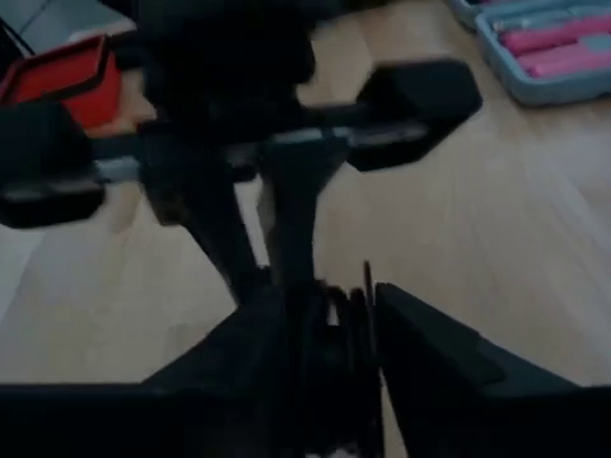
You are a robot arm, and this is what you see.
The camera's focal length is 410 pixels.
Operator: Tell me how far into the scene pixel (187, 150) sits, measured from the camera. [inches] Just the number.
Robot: 5.5
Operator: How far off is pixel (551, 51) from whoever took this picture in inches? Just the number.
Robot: 12.6
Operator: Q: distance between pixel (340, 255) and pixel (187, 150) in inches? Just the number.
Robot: 5.5
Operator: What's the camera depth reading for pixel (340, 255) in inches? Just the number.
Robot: 10.1
